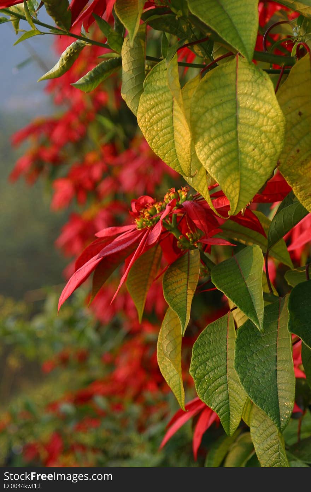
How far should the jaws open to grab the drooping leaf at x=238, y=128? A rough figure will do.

6 cm.

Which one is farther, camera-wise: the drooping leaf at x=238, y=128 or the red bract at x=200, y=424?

The red bract.

